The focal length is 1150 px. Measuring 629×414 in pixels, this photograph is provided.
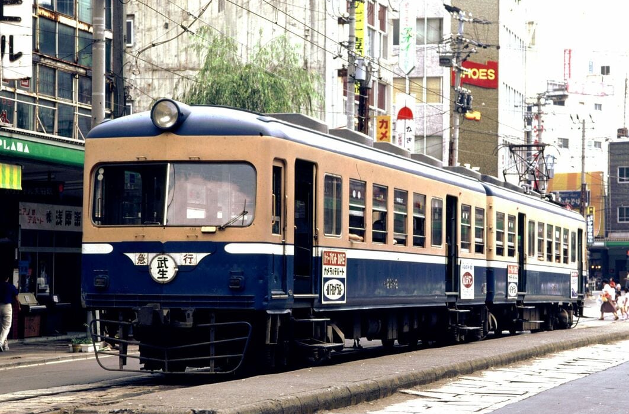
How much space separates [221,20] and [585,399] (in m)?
32.4

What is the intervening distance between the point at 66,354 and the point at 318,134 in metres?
8.90

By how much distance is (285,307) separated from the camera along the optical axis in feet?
45.4

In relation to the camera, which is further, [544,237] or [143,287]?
[544,237]

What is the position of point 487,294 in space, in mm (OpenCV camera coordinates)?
(3464, 1764, 23052)

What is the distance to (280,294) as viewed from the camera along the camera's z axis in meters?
13.6

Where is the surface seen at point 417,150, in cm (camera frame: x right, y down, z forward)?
(573, -315, 6402)

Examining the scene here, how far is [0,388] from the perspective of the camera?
14730 mm

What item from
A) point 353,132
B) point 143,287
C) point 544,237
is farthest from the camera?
point 544,237

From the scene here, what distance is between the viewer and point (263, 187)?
13.4 m

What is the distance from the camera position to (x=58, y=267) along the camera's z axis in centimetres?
2696

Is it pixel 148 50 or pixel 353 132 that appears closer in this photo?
pixel 353 132

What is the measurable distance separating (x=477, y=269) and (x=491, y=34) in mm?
51483

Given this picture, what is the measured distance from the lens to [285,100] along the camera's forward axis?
118 feet

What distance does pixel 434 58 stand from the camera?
65261 millimetres

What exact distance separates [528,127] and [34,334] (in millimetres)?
57576

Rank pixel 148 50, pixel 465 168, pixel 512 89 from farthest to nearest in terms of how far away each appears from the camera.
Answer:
pixel 512 89 > pixel 148 50 > pixel 465 168

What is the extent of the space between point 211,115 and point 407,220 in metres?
5.18

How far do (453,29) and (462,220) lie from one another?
159 ft

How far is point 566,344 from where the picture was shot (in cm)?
2117

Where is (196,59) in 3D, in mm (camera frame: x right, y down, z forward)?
(-4407, -5511, 42778)

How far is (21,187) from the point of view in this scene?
21.3 metres

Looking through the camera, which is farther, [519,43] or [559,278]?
[519,43]
